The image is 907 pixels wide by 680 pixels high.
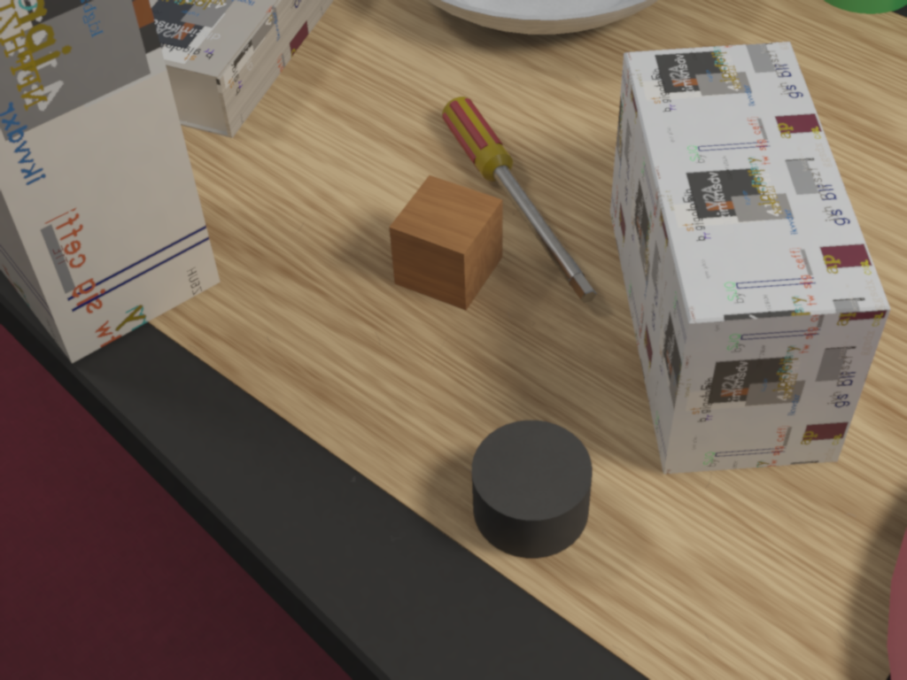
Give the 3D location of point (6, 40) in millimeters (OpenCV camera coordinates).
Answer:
(-133, -89, 384)

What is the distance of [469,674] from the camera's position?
15.77 inches

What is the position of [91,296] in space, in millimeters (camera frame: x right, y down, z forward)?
(-131, -16, 469)

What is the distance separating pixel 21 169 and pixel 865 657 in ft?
1.008

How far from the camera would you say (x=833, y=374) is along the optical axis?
0.406 m

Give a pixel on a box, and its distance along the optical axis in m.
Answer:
(740,259), 0.397 m

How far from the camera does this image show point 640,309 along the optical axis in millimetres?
467

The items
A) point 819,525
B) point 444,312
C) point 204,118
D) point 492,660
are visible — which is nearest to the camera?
point 492,660

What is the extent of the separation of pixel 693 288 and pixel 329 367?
15.1 centimetres

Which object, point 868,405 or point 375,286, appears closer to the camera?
point 868,405

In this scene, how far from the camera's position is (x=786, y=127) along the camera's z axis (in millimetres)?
435

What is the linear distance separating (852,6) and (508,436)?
12.11 inches

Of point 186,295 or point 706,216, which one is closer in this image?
point 706,216

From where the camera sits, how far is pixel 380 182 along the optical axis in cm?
54.2

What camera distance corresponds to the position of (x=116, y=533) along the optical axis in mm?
1530

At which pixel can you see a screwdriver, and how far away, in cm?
[499,170], 52.9 cm

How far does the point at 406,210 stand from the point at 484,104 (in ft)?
0.351

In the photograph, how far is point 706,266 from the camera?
1.298 ft

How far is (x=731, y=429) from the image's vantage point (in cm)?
42.6
